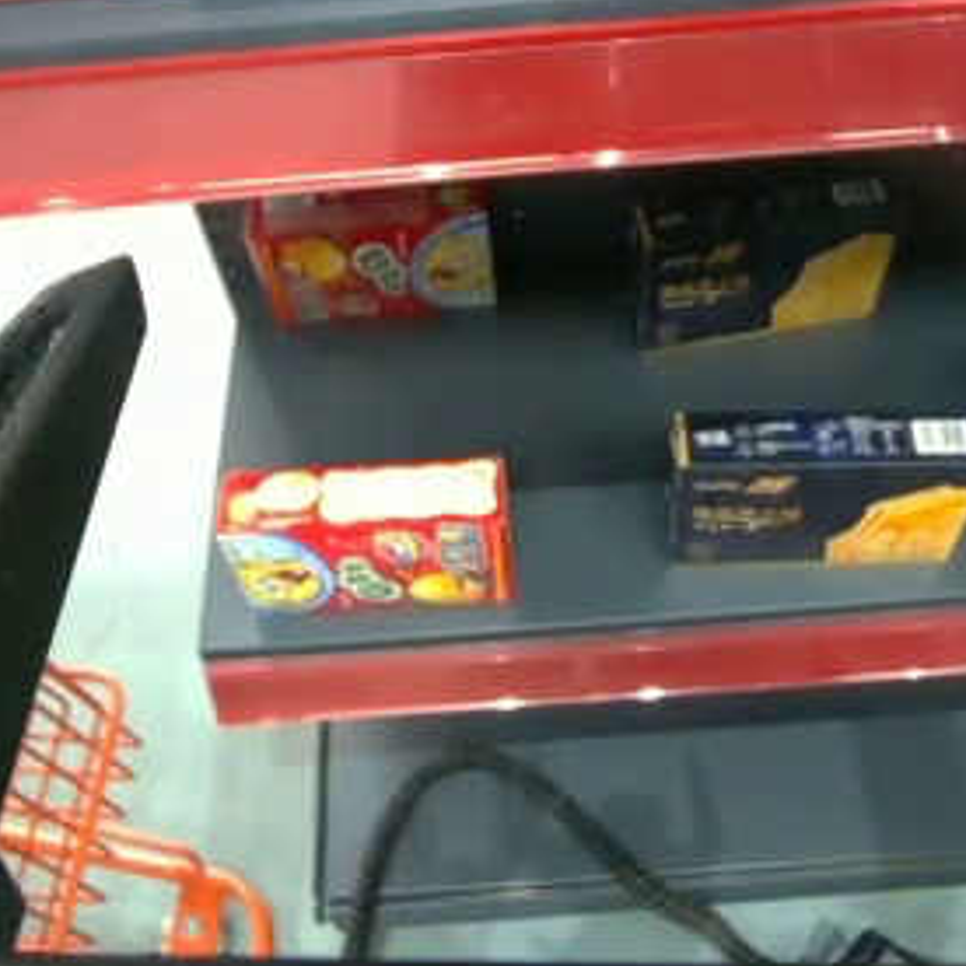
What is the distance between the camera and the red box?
Around 65.4 cm.
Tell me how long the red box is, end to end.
Around 16.6 cm.
